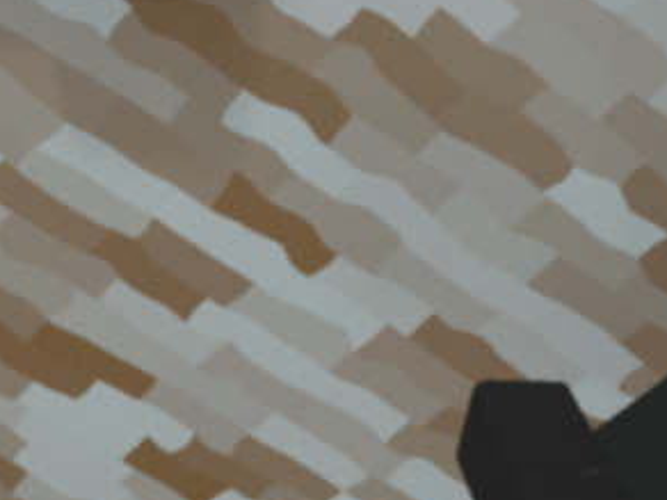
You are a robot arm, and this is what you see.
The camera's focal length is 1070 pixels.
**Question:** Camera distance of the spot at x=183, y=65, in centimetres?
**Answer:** Roughly 27 cm from the viewpoint.

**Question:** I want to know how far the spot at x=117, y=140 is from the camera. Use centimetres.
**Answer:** The camera is 28 cm from the spot at x=117, y=140.

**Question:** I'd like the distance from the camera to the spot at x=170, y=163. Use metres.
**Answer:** It's about 0.29 m away.

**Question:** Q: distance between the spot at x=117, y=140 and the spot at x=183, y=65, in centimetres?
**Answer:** My estimate is 3 cm.

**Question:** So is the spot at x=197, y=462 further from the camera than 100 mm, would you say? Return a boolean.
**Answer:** true

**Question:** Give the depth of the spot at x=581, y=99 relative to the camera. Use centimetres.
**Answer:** It's roughly 30 cm from the lens.

